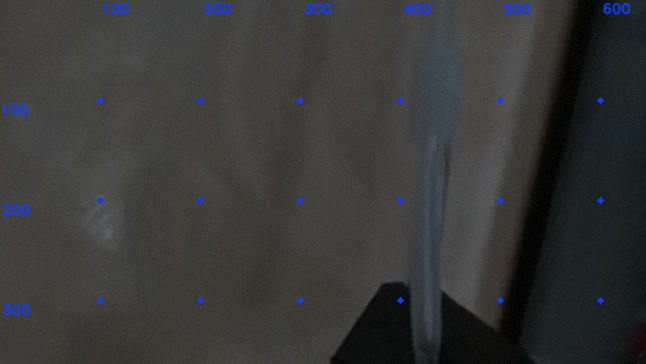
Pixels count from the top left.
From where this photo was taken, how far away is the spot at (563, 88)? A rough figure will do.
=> 377 mm.
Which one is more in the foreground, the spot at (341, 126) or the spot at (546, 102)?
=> The spot at (341, 126).
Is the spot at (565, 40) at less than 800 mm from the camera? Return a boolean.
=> True
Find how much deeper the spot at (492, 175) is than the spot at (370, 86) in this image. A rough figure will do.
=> 74 mm.
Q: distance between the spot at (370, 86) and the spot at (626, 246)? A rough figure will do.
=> 2559 mm.
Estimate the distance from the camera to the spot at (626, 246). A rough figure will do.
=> 2468 mm.
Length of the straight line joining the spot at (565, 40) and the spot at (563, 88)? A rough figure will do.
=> 30 mm.
